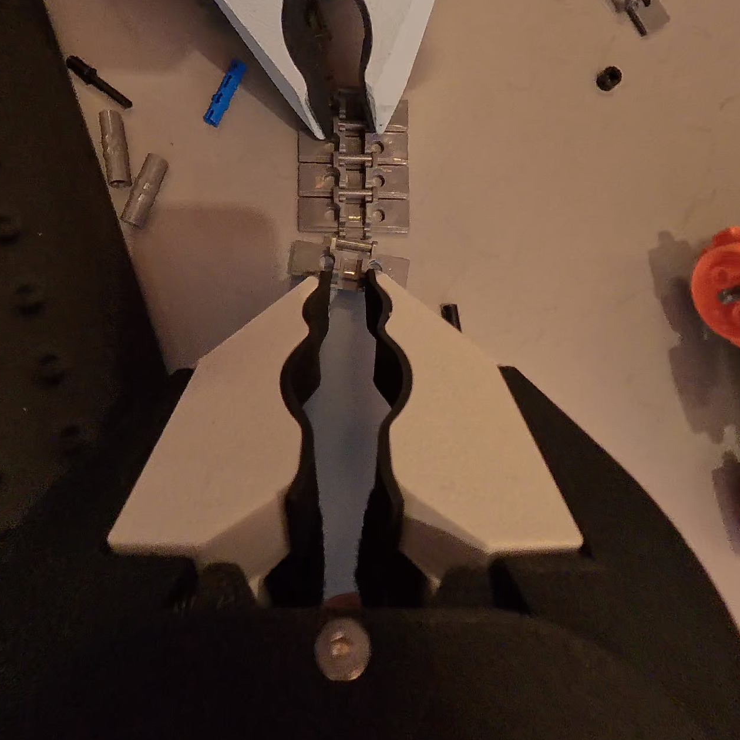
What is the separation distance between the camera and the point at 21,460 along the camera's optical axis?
132 mm

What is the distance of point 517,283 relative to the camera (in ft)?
0.55

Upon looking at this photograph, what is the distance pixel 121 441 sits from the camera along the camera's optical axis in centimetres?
7.8

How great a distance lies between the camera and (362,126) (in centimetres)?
15.5

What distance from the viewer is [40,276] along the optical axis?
0.431ft

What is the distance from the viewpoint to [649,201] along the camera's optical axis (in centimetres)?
17.4

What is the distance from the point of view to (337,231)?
158 mm

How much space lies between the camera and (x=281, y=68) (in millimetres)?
123

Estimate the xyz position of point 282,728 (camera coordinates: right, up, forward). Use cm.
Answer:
(-0.8, -3.3, 4.7)

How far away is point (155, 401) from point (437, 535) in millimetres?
54

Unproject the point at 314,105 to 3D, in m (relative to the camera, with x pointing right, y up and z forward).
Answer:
(-0.017, 0.081, 0.135)

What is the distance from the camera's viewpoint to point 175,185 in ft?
0.50

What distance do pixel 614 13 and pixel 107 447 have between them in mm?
220

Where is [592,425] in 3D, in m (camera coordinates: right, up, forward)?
(0.078, -0.018, 0.174)

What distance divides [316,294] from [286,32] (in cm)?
7.1
